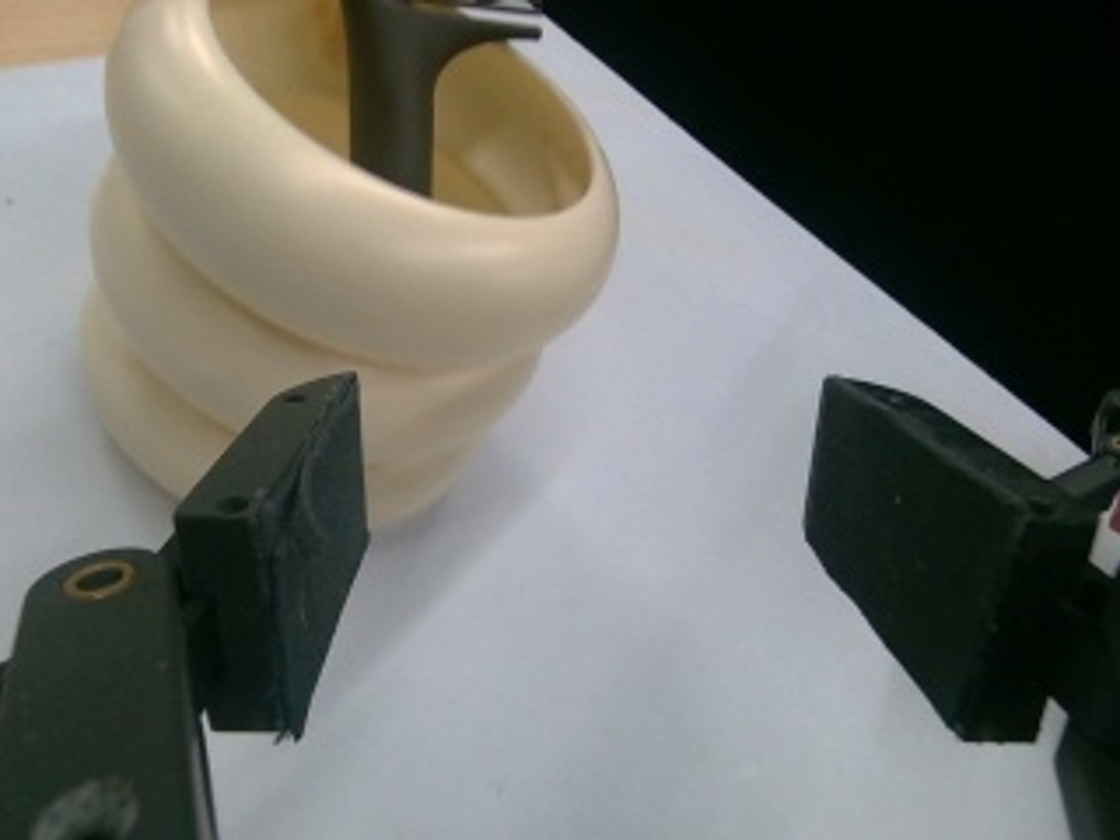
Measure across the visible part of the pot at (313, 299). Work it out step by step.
True span ~ 9.9 cm
Edge pixels: (92, 238), (601, 288)
Span in pixels = sqrt((601 - 92)**2 + (288 - 238)**2) = 511 px
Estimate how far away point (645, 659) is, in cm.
21.5
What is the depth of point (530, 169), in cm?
18.2
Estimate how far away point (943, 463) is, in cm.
8.1
